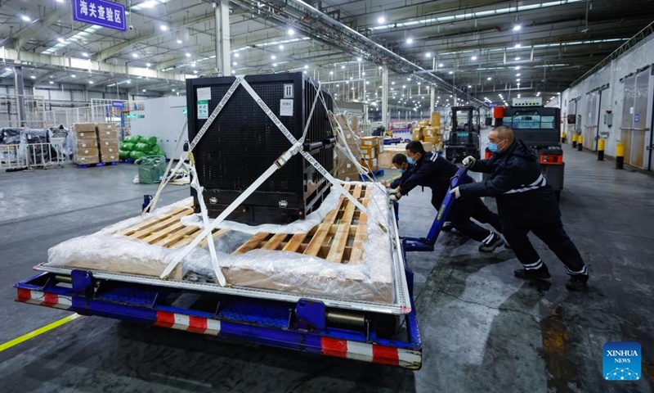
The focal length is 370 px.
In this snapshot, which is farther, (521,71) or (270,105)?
(521,71)

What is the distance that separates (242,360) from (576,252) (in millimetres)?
3268

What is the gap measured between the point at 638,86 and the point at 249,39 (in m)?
15.5

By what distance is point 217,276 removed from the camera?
213 centimetres

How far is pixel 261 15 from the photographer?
10820mm

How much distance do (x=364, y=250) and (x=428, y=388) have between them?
0.93 meters

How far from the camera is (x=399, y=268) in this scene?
2479 millimetres

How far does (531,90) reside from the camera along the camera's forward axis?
3653 cm

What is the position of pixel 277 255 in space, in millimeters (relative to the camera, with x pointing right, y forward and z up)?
(-306, 2275, -362)

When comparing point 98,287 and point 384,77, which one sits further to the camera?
point 384,77

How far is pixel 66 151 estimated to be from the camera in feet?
50.5

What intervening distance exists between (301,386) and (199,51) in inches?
835

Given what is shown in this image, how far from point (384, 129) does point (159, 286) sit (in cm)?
2004

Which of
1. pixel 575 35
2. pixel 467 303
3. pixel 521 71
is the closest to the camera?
pixel 467 303

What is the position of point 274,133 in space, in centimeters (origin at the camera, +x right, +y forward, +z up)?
(-37, 255, 43)

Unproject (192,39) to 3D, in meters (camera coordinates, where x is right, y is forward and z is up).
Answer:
(-6.72, 18.38, 7.83)

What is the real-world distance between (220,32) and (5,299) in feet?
28.0

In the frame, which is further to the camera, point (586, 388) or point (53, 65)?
point (53, 65)

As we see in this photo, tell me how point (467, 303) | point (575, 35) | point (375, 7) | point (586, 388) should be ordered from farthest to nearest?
1. point (575, 35)
2. point (375, 7)
3. point (467, 303)
4. point (586, 388)

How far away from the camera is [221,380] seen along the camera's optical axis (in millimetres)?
2357

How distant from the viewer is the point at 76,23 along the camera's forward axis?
1520 cm

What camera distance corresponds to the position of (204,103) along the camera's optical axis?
2.66 meters

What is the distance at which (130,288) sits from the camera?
2.53m
